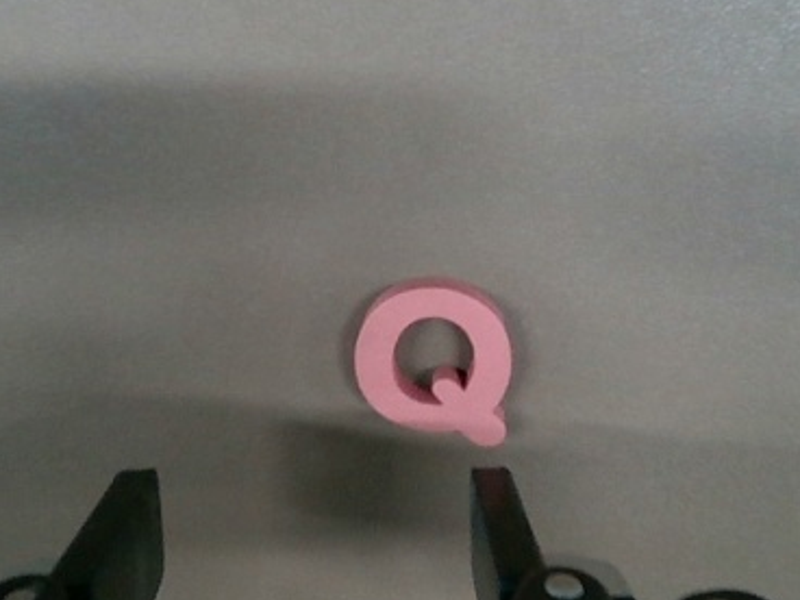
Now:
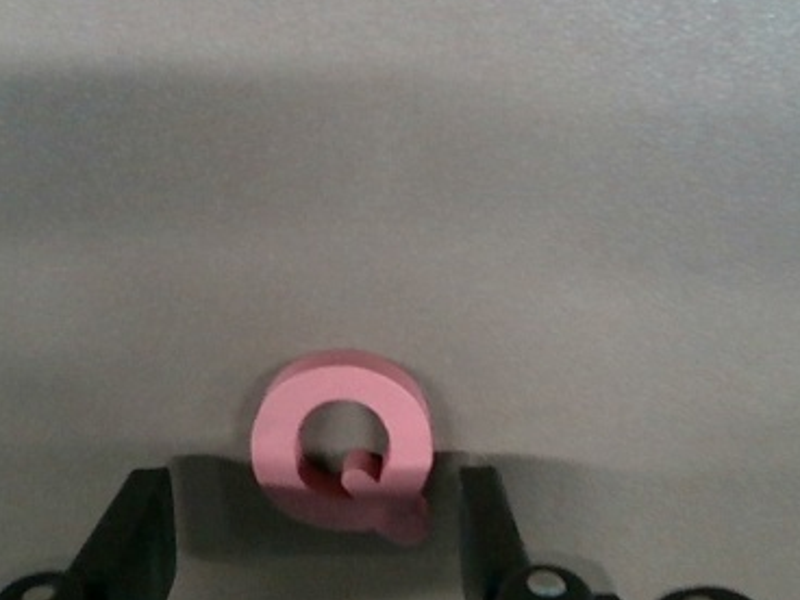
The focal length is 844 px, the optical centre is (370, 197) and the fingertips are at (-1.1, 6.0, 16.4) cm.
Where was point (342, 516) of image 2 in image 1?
[431, 417]
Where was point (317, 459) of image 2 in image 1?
[409, 371]
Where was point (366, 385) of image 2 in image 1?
[458, 307]
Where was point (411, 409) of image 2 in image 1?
[498, 335]
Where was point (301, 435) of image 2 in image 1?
[396, 349]
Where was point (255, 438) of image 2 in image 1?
[358, 349]
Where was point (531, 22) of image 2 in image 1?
out of view
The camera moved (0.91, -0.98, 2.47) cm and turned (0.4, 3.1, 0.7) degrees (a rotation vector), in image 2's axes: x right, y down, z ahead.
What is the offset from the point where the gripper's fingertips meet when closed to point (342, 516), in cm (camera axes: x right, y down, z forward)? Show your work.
Match in image 1: (431, 417)
Lens distortion: small
With the camera's turn undone = (431, 417) rotated by (-0.4, -3.1, -0.7) degrees = (388, 422)
Shift in y = 422 − 516 = -94 px
Pixels from centre = 422 − 197 = 225 px
Depth = (focal length × move down − pixels from centre × move ahead) / shift = (844 × (-0.98) − 225 × 2.47) / (-94) = (-827.12 − 555.75) / (-94) = -1382.87 / (-94) = 14.7 cm
Right of the camera = (x − centre x) × depth / focal length = (342 − 370) × 14.7 / 844 = -0.5 cm
Down from the camera = (y − centre y) × depth / focal length = (516 − 197) × 14.7 / 844 = 5.6 cm
Offset = (right, down, depth) − fingertips = (-0.5, 5.6, 14.7) − (-1.1, 6.0, 16.4) = (0.6, -0.4, -1.7) cm
Between the fingers? yes
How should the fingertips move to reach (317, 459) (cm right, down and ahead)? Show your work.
Match in image 1: (409, 371)
Lens distortion: small
With the camera's turn undone = (409, 371) rotated by (-0.4, -3.1, -0.7) degrees = (365, 377)
Shift in y = 377 − 459 = -82 px
Pixels from centre = 377 − 197 = 180 px
Depth = (focal length × move down − pixels from centre × move ahead) / shift = (844 × (-0.98) − 180 × 2.47) / (-82) = (-827.12 − 444.6) / (-82) = -1271.72 / (-82) = 15.5 cm
Right of the camera = (x − centre x) × depth / focal length = (317 − 370) × 15.5 / 844 = -1.0 cm
Down from the camera = (y − centre y) × depth / focal length = (459 − 197) × 15.5 / 844 = 4.8 cm
Offset = (right, down, depth) − fingertips = (-1.0, 4.8, 15.5) − (-1.1, 6.0, 16.4) = (0.1, -1.2, -0.9) cm
Between the fingers? maybe
